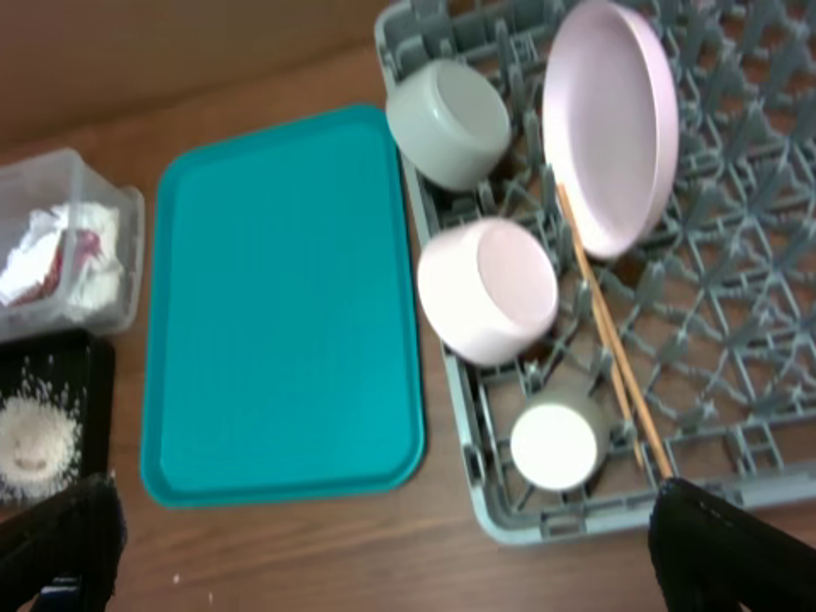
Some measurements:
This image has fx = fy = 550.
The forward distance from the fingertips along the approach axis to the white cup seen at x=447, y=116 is 0.397 meters.
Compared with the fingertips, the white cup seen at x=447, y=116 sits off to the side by 0.049 meters right.
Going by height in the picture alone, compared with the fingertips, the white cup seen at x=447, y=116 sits higher.
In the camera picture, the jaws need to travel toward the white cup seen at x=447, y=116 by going up.
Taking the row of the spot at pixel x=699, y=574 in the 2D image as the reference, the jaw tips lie above it.
